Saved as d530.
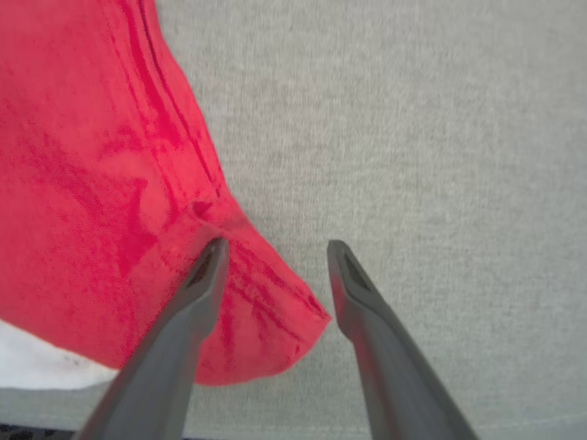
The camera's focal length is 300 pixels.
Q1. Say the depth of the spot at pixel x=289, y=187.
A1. 0.136 m

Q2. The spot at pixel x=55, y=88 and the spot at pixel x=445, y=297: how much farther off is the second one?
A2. 0.030 m

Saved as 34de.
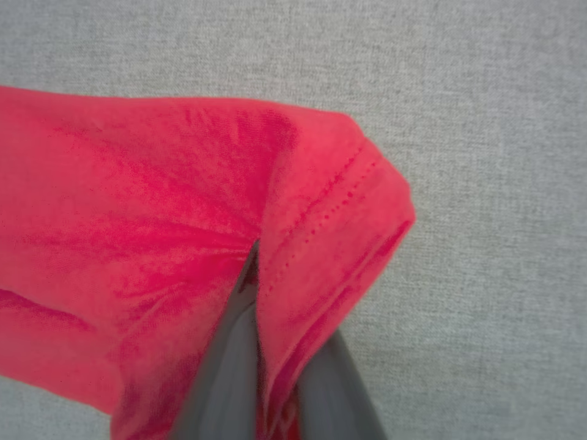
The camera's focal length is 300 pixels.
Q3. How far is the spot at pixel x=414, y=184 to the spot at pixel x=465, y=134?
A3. 0.030 m

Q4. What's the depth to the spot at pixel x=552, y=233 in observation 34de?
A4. 0.127 m

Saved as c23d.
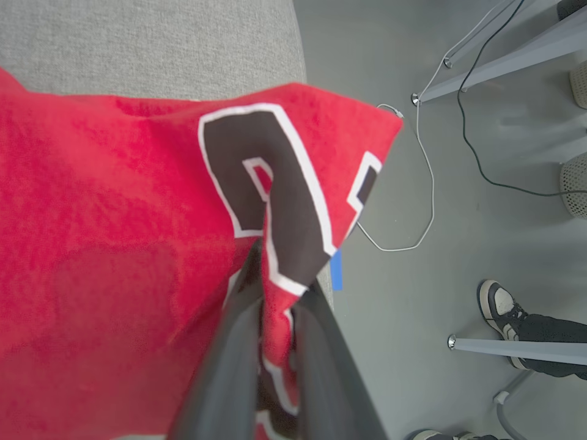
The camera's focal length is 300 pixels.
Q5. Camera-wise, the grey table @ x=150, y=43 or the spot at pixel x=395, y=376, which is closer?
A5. the grey table @ x=150, y=43

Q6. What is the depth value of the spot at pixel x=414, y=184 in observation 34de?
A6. 0.127 m

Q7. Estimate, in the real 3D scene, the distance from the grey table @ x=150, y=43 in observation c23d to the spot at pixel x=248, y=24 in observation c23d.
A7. 0.083 m

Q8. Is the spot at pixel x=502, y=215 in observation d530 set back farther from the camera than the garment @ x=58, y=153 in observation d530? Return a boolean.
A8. true

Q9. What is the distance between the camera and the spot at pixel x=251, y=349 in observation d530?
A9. 0.132 m

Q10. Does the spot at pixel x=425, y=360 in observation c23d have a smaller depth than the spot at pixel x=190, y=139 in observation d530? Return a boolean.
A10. false

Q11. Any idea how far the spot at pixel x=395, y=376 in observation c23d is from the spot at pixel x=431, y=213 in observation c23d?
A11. 0.496 m

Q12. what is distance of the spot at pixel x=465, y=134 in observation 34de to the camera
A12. 0.129 m

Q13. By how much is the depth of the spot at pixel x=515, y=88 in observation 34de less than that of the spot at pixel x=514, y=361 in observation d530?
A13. 0.021 m

